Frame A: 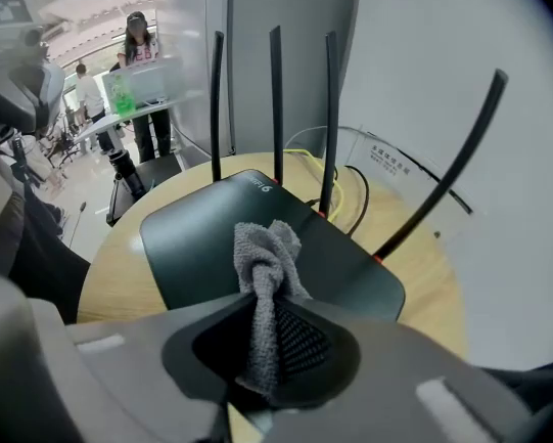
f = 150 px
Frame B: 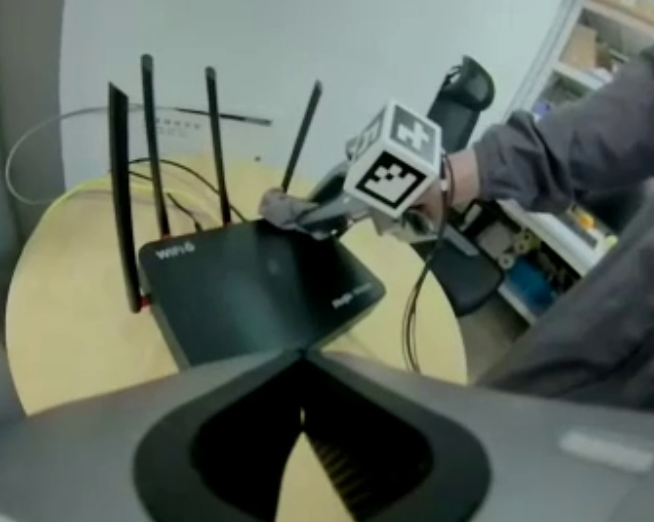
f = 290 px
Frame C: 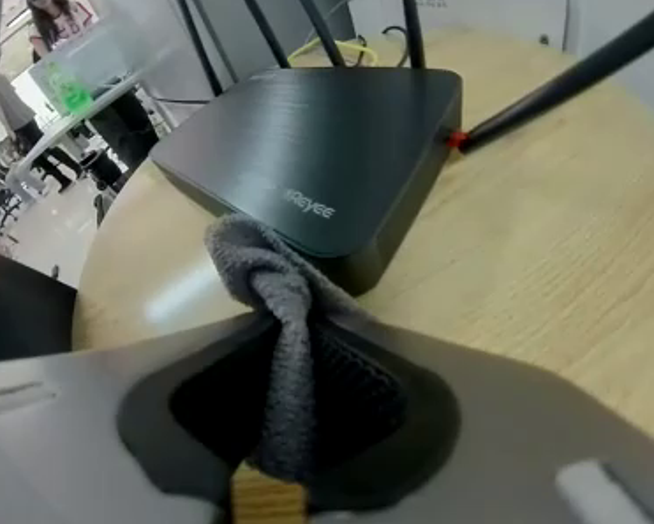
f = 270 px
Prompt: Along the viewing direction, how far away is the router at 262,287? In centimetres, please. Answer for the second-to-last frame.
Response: ~29.3 cm

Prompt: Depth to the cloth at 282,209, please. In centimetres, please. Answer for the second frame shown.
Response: ~36.2 cm

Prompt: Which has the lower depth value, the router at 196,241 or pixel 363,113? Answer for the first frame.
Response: The router at 196,241

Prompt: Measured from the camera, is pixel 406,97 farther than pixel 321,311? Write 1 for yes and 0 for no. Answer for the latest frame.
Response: 1

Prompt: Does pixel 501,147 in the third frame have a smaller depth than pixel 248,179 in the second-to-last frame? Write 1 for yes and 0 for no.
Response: 1

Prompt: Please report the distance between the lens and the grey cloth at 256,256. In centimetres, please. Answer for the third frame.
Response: ~11.1 cm

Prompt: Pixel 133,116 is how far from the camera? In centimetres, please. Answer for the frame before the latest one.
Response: ~40.1 cm

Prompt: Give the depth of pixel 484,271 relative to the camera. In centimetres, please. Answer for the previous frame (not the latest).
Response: ~118.5 cm

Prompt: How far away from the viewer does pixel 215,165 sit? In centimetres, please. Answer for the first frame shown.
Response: ~18.9 cm

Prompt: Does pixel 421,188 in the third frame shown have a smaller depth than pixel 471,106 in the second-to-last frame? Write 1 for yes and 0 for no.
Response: 1

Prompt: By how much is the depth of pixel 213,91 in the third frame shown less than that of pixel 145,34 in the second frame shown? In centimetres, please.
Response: 7.0 cm

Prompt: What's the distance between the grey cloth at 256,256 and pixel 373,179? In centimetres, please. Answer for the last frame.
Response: ~6.7 cm

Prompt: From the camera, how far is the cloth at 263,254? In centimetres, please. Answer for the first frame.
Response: ~11.3 cm

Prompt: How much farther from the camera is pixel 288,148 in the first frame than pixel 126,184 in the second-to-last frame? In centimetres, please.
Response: 37.9 cm

